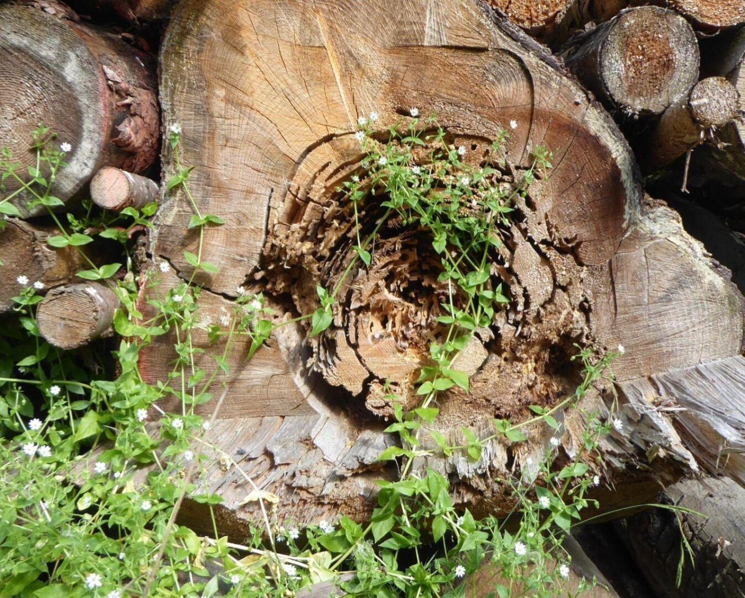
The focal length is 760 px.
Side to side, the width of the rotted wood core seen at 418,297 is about 340 mm.
